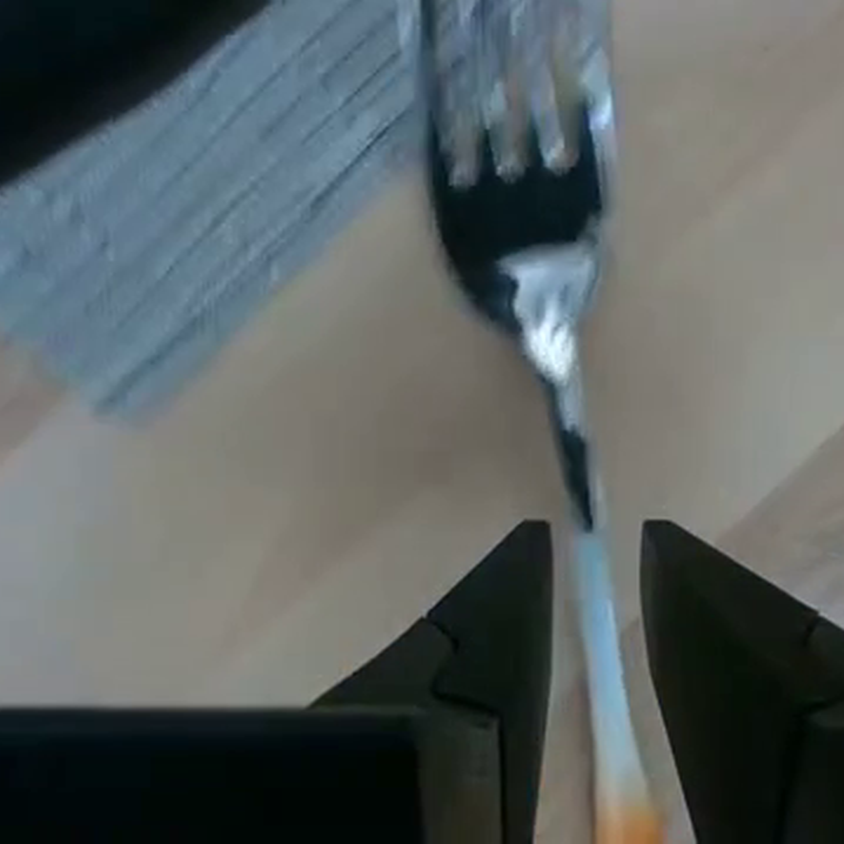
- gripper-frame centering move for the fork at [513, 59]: Left 1.3 centimeters; up 6.7 centimeters
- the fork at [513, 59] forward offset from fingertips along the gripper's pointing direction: 2.1 centimeters
